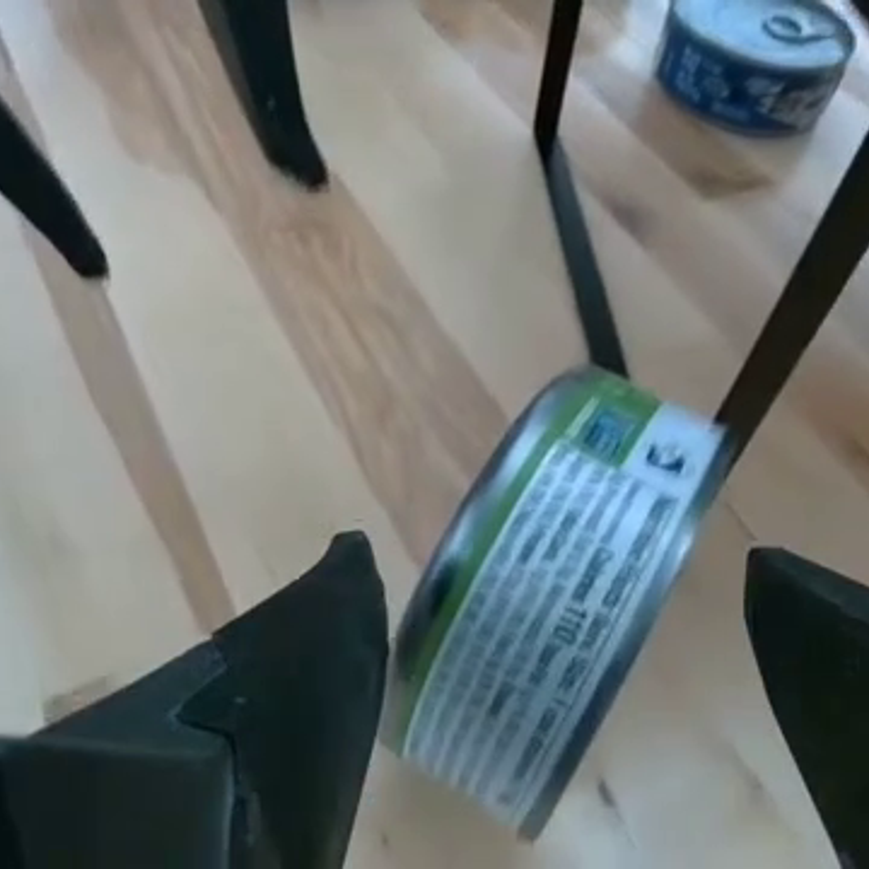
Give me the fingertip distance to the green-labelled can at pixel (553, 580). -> About 0.004 m.
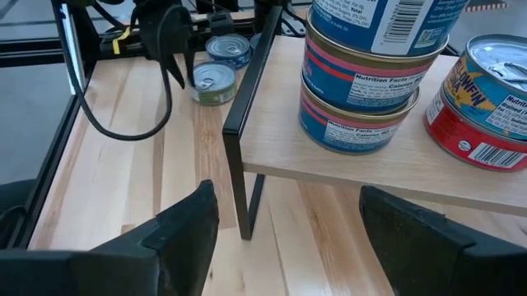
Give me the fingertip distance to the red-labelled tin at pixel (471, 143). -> About 0.155 m.
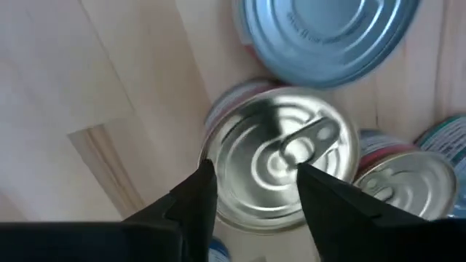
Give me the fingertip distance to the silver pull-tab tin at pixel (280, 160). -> About 0.018 m.
